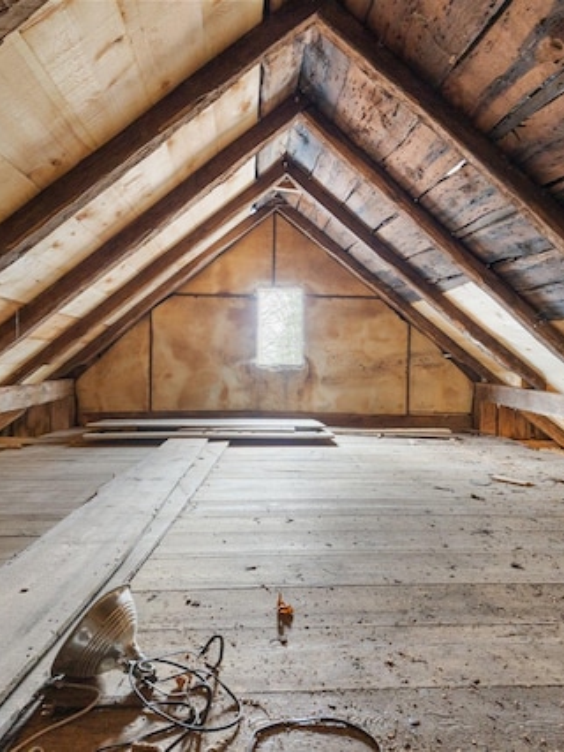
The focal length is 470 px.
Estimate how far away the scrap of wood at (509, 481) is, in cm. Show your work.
Endpoints: (489, 477), (534, 485)
Actual size ~ 27.2 cm
Size in the image = sqrt((534 - 489)**2 + (485 - 477)**2) = 46 px
Depth = focal length * actual size / size in the image = 470 * 27.2 / 46 = 277.9 cm
